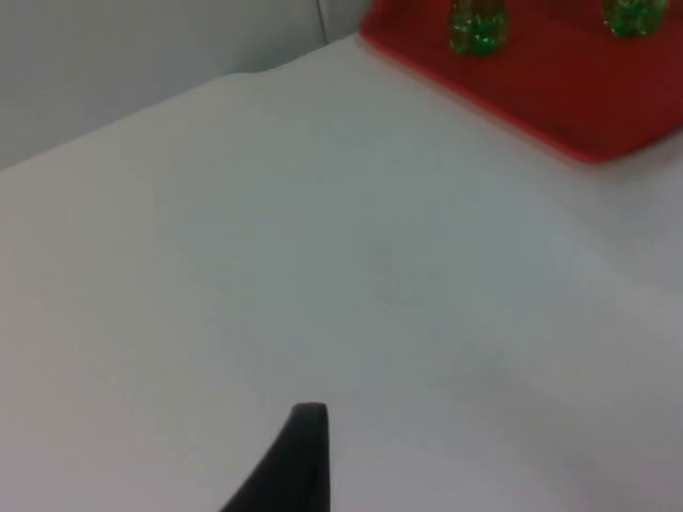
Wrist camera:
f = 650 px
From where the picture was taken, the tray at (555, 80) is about 25.3 in away.
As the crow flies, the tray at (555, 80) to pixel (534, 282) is 9.9 in.
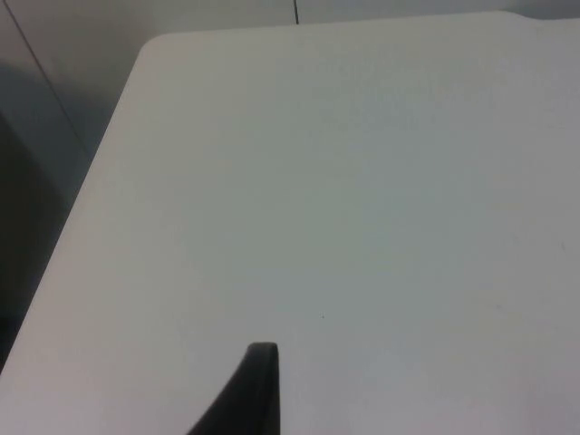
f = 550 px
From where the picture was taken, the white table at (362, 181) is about 21.7 in away.
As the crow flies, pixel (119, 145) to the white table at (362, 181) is 11.0 in.
